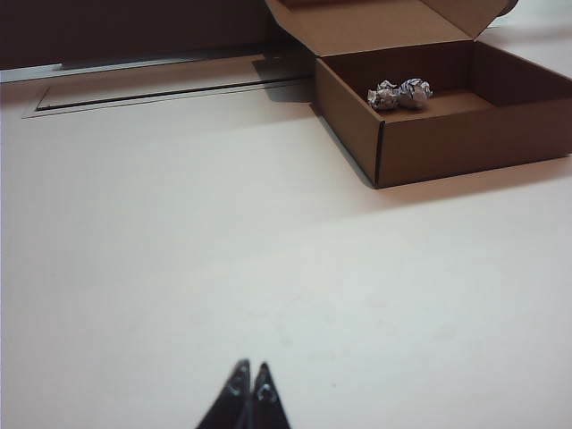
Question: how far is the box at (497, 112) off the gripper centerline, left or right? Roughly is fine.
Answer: 18 centimeters right

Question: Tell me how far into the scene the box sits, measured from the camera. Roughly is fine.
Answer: around 34 centimeters

